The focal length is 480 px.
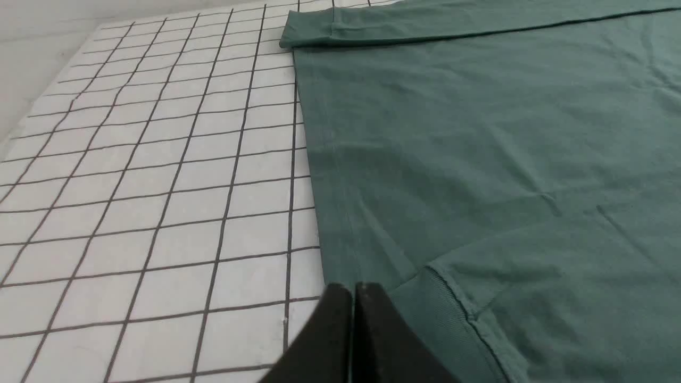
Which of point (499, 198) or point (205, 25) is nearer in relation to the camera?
point (499, 198)

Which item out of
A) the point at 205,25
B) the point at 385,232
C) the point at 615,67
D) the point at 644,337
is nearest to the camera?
the point at 644,337

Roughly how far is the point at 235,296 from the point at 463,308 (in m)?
0.133

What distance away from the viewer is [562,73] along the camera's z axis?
17.41 inches

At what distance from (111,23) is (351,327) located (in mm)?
721

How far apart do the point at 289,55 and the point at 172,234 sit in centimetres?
29.1

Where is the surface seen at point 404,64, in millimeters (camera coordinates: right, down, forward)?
(64, -139, 502)

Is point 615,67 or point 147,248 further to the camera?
point 615,67

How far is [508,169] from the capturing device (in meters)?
0.354

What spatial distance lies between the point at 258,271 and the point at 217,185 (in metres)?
0.102

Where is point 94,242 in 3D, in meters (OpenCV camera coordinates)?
(-0.173, 0.032, 0.337)

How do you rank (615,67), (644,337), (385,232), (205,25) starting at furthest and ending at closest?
(205,25), (615,67), (385,232), (644,337)

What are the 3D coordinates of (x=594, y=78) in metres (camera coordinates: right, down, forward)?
(0.223, -0.105, 0.428)

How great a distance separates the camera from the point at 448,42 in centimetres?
52.0

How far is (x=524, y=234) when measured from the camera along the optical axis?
30.5 centimetres

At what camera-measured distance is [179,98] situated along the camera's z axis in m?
0.496

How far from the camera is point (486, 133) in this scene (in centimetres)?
39.2

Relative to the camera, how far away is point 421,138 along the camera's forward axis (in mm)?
397

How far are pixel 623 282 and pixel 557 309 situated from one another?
4.4 cm

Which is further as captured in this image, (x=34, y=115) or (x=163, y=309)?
(x=34, y=115)

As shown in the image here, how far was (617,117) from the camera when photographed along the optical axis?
38.8cm

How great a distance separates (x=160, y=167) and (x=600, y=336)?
1.107ft

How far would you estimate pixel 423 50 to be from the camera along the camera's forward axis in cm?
51.9
